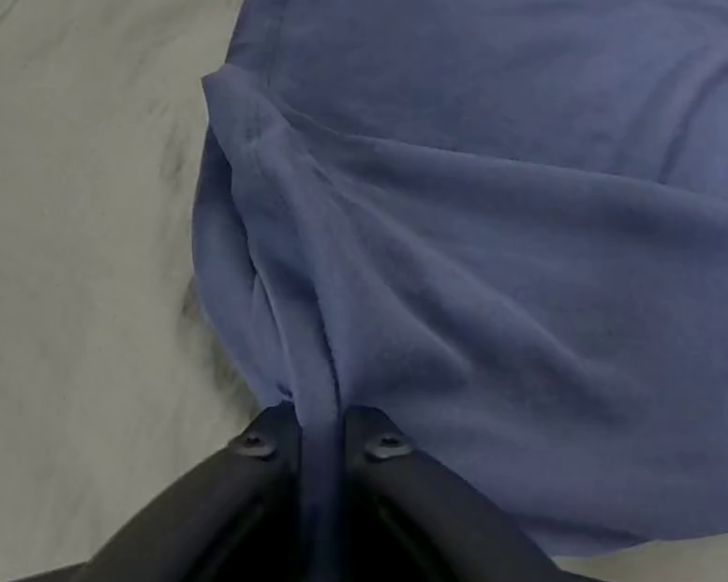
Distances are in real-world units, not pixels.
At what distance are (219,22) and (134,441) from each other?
174mm

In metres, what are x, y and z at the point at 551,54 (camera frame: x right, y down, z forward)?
(0.093, -0.111, 0.230)

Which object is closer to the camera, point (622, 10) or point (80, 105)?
point (80, 105)

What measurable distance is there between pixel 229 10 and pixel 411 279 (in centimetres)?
14.9

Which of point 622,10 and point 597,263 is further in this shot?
point 622,10

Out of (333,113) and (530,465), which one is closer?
(530,465)

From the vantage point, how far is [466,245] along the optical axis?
18.0 cm

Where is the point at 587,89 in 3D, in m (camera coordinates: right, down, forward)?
(0.108, -0.091, 0.225)

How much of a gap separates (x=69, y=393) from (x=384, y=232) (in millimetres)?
112

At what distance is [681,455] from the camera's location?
0.553ft

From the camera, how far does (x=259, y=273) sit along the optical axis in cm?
15.1

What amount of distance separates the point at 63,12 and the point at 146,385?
177 millimetres

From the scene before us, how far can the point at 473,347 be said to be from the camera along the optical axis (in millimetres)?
162

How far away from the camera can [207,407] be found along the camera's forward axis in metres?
0.155

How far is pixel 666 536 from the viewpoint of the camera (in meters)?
0.158

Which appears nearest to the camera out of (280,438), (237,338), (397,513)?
(397,513)

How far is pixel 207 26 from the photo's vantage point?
0.665 ft

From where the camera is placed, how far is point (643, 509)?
0.519ft

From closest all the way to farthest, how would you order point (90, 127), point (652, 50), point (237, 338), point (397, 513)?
point (397, 513)
point (237, 338)
point (90, 127)
point (652, 50)

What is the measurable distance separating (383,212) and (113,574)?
13.8 cm

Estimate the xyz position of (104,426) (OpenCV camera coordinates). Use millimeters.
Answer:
(-77, 44, 147)

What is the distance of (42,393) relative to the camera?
14.6 cm

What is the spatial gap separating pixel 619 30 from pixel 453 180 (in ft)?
0.536
